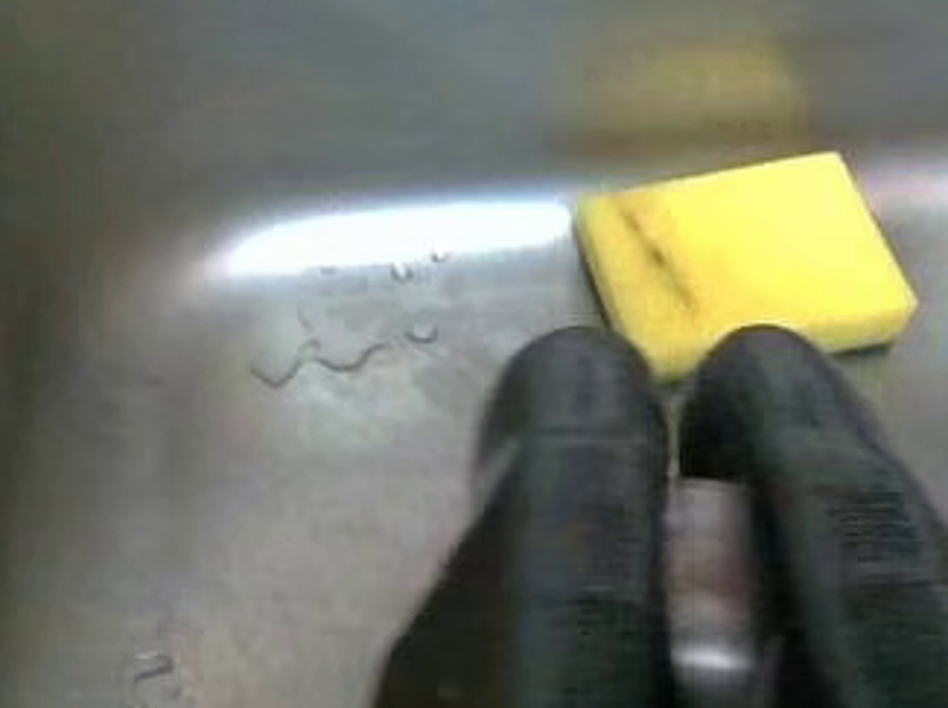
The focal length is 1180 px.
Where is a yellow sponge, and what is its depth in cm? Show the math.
Position in the image: (704, 257)
Endpoints: (603, 294), (884, 241)
Size in pixels = √((884 − 603)² + (294 − 241)²) = 286 px
Real size ≈ 9.4 cm
Depth = focal length × real size ÷ size in pixels = 1180 × 9.4 ÷ 286 = 38.8 cm
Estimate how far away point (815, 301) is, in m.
0.36
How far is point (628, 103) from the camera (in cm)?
37.2
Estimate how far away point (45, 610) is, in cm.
27.7
